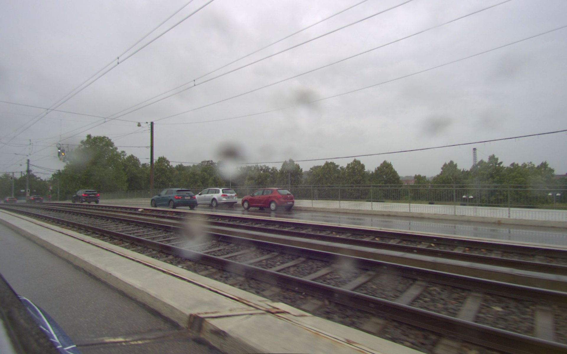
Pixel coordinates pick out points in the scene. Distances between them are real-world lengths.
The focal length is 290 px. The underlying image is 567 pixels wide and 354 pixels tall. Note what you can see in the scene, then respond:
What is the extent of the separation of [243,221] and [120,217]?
5.73m

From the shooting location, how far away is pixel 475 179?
70669 mm

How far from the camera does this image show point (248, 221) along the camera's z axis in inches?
438

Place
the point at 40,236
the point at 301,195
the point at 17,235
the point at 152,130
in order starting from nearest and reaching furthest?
the point at 40,236 < the point at 17,235 < the point at 301,195 < the point at 152,130

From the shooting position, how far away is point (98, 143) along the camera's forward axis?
2619 inches

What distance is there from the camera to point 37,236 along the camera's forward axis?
7658mm

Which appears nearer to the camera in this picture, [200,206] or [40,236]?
[40,236]

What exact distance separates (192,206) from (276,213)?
5452mm

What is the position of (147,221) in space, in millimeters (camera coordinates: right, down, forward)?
(-4913, 1675, 11029)

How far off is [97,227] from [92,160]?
66122 mm

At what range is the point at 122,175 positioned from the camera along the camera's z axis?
227ft

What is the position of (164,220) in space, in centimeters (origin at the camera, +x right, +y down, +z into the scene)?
(-469, 178, 1209)

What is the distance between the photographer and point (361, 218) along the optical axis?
16.6 m

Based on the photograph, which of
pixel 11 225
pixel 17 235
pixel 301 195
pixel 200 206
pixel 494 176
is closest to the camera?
pixel 17 235

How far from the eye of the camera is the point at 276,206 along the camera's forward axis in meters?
18.2

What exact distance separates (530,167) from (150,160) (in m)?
83.7

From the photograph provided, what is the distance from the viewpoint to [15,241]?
25.7 feet

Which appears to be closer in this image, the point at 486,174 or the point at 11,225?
the point at 11,225

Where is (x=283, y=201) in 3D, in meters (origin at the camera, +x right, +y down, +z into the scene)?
(0.29, 1.57, 18.34)

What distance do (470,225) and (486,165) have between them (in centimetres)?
7039

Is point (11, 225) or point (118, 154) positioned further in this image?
point (118, 154)

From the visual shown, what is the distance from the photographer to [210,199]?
2262 centimetres

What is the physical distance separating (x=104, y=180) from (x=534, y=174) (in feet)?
325
